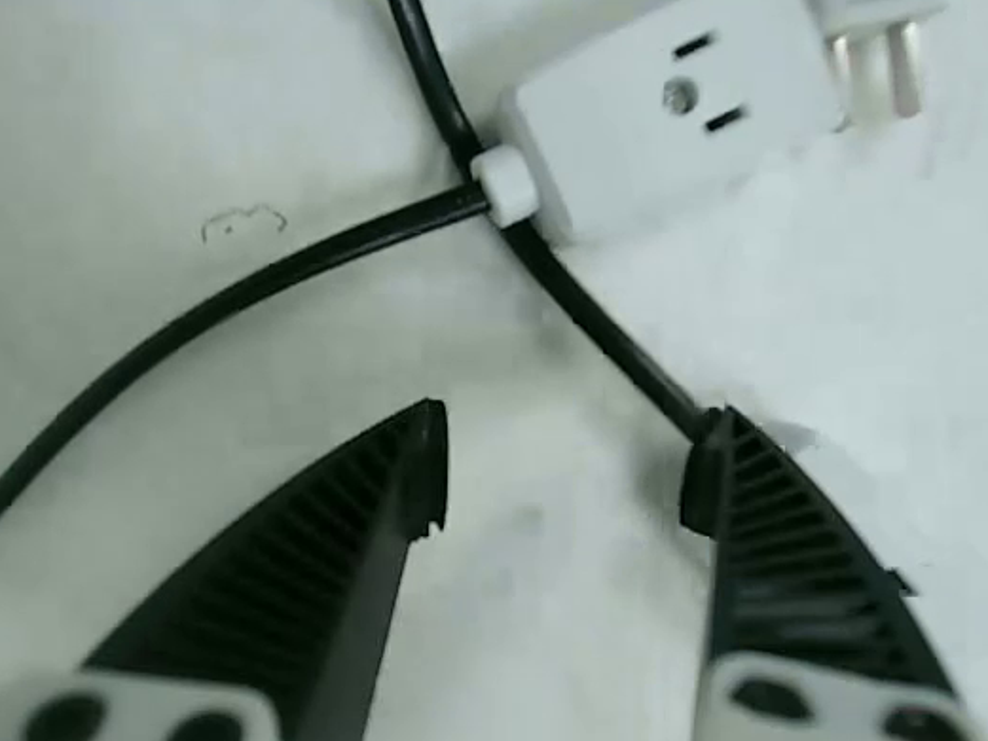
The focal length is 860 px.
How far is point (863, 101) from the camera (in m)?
0.16
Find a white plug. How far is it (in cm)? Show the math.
Pixel: (664, 107)
Edge pixels: (495, 191), (819, 34)
Apparent size = √((819 − 495)² + (191 − 34)²) = 360 px
Actual size ≈ 5.7 cm
Distance = focal length × actual size ÷ apparent size = 860 × 5.7 ÷ 360 = 13.6 cm
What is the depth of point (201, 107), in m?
0.15
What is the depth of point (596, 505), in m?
0.16
